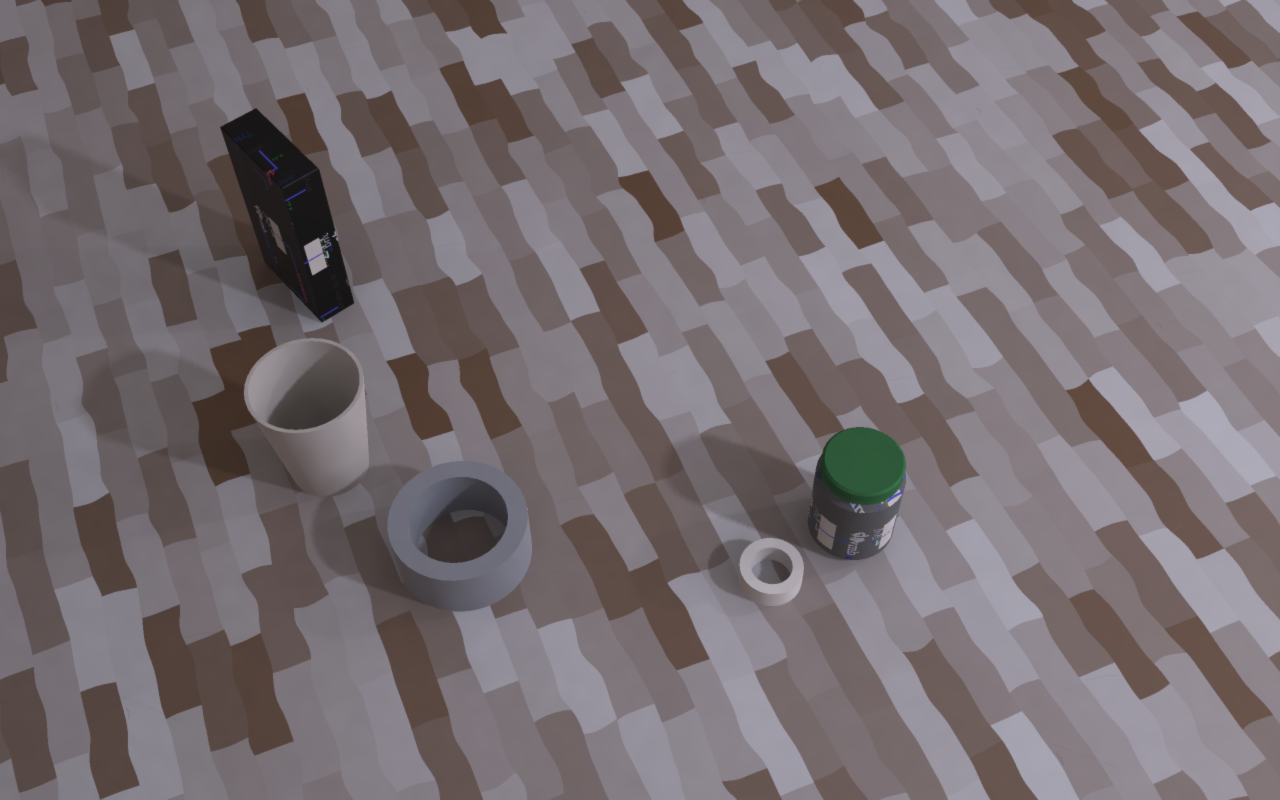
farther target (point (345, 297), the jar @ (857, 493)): point (345, 297)
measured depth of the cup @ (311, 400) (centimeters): 113.8
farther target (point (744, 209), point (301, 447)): point (744, 209)
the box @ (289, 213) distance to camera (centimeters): 113.2
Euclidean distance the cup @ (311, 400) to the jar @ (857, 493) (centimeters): 44.2
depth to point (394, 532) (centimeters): 106.1
